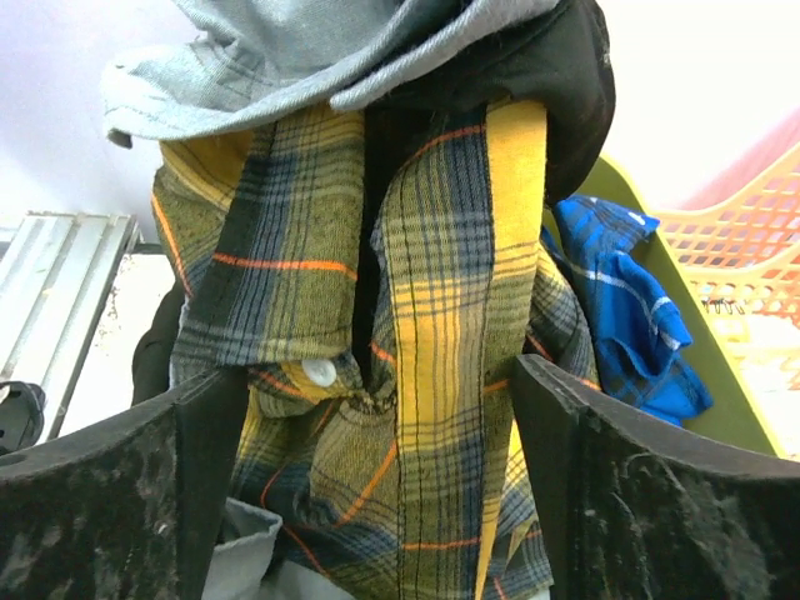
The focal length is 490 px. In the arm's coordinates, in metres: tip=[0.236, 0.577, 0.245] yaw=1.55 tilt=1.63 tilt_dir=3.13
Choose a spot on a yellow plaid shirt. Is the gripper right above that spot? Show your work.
Yellow plaid shirt: pixel (265, 261)
Going straight down, the gripper lands at: (379, 362)
Offset right in the picture ≈ -0.034 m
Offset up in the picture ≈ 0.006 m
Picture right, in the arm's axes = (cos(yaw), sin(yaw)) = (cos(1.55), sin(1.55)) = (0.021, 1.000)
Picture up, in the arm's axes = (-sin(yaw), cos(yaw)) = (-1.000, 0.021)
Move = offset right * picture right + offset up * picture up = -0.034 * (0.021, 1.000) + 0.006 * (-1.000, 0.021) = (-0.007, -0.034) m
Goal = tip + move = (0.236, 0.577) + (-0.007, -0.034) = (0.229, 0.543) m
Distance to move = sqrt((-0.007)^2 + (-0.034)^2) = 0.035 m
Lined up (within 0.02 m)? 0.035 >= 0.02, so no
